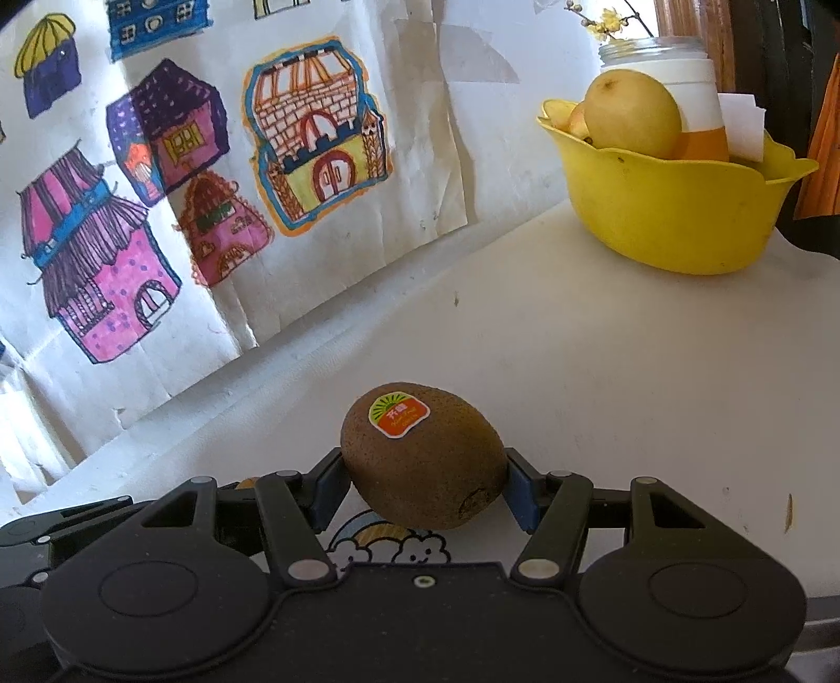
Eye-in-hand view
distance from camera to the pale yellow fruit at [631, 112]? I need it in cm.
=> 14.6 centimeters.
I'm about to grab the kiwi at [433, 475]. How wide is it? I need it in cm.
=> 4.5 centimeters.
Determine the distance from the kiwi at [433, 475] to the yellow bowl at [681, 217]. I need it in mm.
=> 201 millimeters.
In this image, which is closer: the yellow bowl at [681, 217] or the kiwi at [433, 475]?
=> The kiwi.
